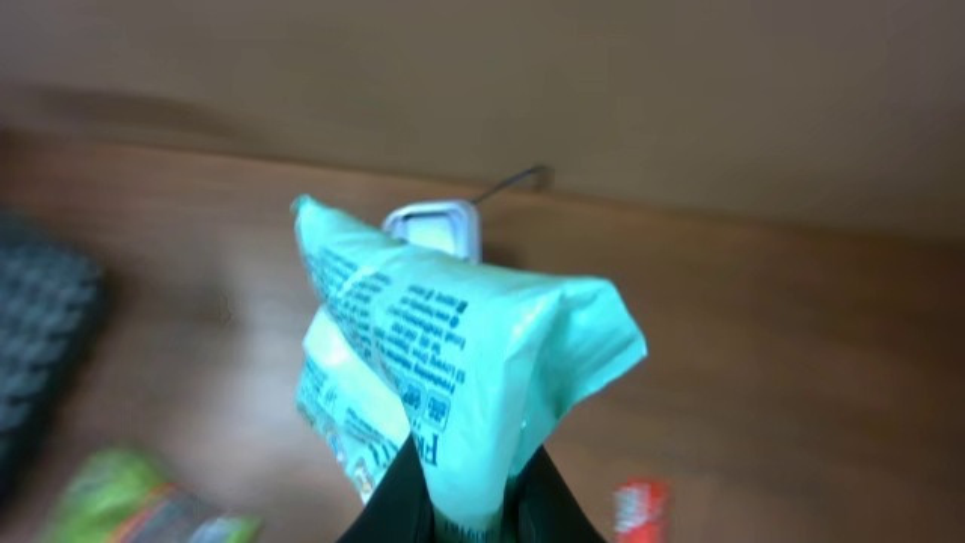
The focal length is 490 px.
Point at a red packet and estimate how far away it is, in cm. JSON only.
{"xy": [641, 495], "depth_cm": 44.9}
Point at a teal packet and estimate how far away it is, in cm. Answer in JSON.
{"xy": [493, 341], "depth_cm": 7.0}
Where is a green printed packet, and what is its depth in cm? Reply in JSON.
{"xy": [122, 506], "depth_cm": 47.2}
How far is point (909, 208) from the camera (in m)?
0.484
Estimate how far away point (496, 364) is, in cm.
6.9
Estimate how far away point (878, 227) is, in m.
0.523
